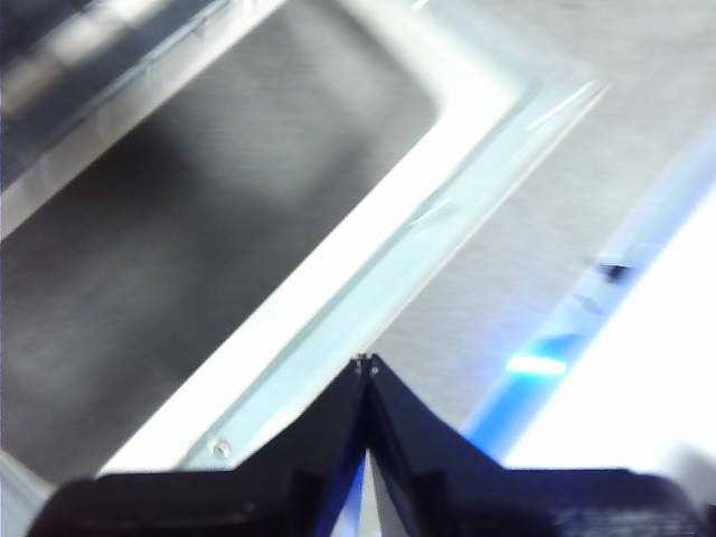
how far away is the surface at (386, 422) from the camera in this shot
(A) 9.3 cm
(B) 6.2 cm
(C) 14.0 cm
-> (A)
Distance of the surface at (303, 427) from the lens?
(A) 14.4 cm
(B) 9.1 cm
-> (B)
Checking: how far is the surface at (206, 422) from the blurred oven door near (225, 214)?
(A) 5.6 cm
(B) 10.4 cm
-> (B)
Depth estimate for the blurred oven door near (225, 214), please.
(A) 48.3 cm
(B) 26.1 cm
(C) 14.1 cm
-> (B)
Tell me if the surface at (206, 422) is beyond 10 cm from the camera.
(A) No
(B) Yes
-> (B)
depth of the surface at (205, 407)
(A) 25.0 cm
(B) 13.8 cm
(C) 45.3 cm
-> (A)
